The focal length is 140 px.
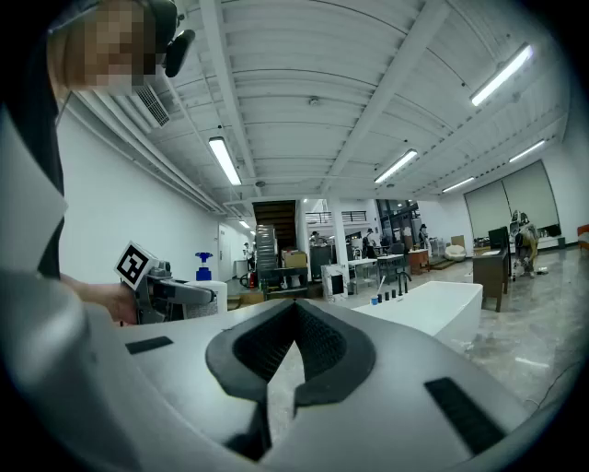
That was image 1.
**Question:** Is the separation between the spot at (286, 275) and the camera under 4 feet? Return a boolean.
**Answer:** False

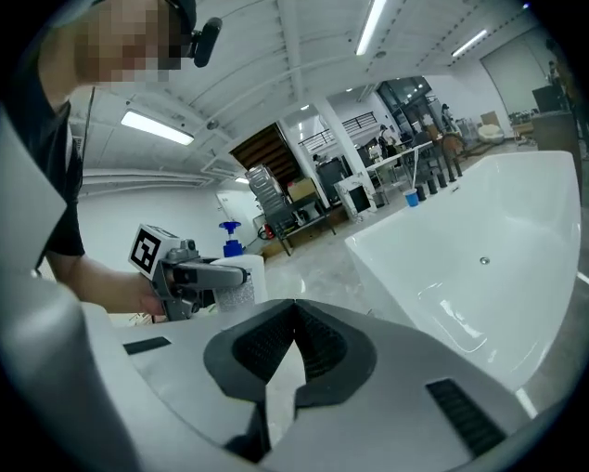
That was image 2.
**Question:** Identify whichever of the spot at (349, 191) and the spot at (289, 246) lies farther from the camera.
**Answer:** The spot at (289, 246).

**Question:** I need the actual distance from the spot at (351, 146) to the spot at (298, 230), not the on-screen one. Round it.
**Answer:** About 6 feet.

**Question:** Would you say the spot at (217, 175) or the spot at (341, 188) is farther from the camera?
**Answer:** The spot at (217, 175).

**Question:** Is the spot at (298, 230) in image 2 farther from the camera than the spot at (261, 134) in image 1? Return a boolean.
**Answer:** True

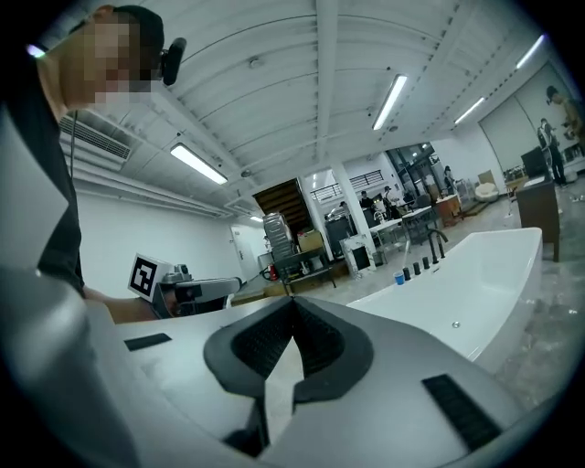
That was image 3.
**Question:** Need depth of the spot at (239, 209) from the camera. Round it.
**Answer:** About 13 feet.

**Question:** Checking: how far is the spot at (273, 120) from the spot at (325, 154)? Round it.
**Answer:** About 6 feet.

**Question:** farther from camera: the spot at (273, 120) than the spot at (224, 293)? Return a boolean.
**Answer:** True

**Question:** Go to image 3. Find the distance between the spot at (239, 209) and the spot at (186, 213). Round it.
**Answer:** About 5 feet.

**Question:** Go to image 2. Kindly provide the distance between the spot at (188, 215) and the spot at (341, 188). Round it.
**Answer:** About 11 feet.

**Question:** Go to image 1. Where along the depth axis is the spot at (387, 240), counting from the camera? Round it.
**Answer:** About 17 feet.

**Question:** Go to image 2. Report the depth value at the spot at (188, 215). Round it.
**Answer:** About 9 feet.

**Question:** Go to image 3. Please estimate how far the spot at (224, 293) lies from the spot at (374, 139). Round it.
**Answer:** About 14 feet.

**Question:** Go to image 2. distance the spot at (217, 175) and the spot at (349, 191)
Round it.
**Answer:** About 12 feet.

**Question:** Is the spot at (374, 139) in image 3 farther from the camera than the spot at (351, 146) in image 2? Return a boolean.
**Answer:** True

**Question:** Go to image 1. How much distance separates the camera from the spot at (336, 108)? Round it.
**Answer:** About 5 feet.

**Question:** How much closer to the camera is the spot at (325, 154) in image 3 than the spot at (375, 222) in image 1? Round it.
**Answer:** 7 feet.

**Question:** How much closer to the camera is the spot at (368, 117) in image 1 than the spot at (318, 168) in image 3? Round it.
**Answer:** 6 feet.

